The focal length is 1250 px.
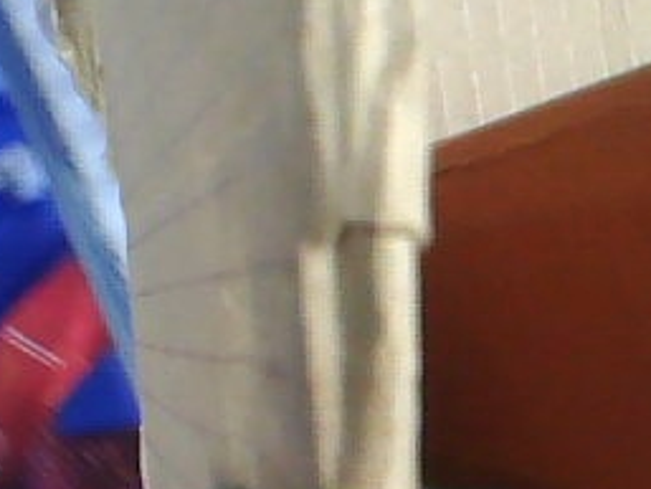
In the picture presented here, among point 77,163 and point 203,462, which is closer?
point 203,462

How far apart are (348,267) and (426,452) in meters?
0.14

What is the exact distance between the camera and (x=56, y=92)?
1.863 feet

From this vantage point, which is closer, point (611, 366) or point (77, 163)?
point (611, 366)

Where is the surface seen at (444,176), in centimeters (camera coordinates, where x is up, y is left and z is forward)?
(1.0, -1.8, 18.5)

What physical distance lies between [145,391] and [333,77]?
0.11 meters

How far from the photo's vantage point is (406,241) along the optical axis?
0.252ft

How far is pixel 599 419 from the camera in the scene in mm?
150

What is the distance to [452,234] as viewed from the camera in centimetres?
18.4

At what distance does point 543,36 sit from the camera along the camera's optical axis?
0.29 metres

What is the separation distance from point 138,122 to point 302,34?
0.08 metres

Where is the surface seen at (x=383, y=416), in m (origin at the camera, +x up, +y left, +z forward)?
(-0.011, -0.004, 0.077)

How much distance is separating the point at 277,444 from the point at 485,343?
0.09 metres

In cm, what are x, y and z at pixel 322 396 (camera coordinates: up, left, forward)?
(-1.0, 0.0, 8.0)

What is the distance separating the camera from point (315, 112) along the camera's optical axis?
3.14 inches

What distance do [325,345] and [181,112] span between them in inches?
2.09

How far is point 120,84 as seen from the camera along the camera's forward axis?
0.567 ft

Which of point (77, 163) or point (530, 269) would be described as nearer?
point (530, 269)

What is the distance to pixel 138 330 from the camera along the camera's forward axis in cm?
18.5

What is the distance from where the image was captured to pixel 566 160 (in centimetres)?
14.7
